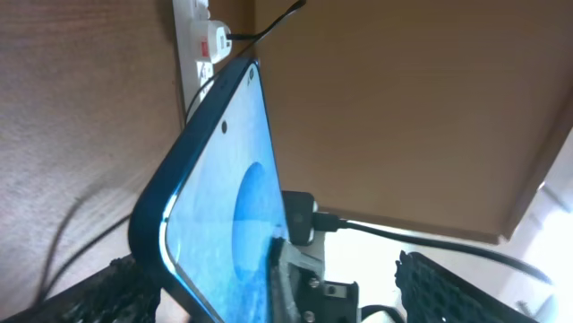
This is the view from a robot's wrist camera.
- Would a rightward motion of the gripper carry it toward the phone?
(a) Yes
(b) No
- b
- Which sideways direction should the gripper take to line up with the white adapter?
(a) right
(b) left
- b
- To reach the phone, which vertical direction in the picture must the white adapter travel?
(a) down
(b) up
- a
